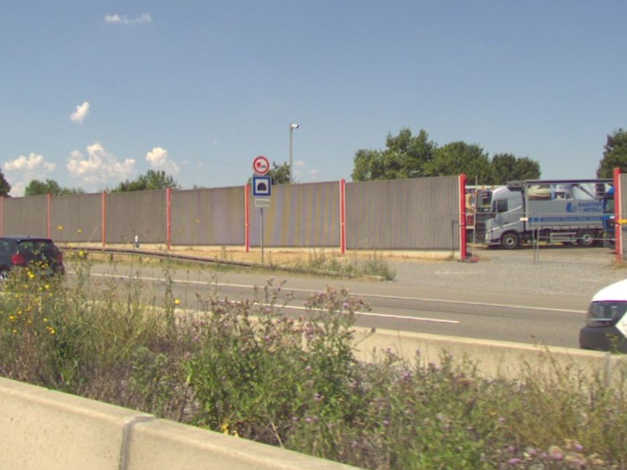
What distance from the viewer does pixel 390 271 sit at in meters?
25.0

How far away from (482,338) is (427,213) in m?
21.4

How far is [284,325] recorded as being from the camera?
498 inches

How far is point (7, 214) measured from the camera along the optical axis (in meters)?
52.3

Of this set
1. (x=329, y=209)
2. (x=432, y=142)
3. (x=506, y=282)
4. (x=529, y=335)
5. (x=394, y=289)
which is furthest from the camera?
(x=432, y=142)

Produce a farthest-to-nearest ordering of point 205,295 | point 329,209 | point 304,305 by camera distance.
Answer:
point 329,209
point 205,295
point 304,305

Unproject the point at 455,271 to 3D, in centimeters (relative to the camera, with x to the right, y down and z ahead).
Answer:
(505, 128, 2751)

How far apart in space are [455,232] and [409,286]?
10.1 metres

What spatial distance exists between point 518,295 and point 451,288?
8.00 ft

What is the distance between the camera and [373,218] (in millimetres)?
34199

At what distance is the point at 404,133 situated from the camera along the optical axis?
49.5 m

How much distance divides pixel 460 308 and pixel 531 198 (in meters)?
30.2

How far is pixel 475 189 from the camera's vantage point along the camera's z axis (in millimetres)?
31752

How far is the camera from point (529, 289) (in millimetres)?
22134

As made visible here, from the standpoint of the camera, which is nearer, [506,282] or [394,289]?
[394,289]

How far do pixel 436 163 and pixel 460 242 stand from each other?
51.6 ft

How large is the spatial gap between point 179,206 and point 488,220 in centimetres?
1797

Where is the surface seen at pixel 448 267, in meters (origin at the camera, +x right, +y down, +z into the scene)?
(5.10, 1.19, 29.11)

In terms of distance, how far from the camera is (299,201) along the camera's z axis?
36700mm

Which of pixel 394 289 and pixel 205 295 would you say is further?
pixel 394 289

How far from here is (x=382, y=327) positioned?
12616 millimetres

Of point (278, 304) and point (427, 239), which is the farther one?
point (427, 239)

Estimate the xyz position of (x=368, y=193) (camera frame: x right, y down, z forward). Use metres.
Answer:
(2.47, -1.85, 34.44)
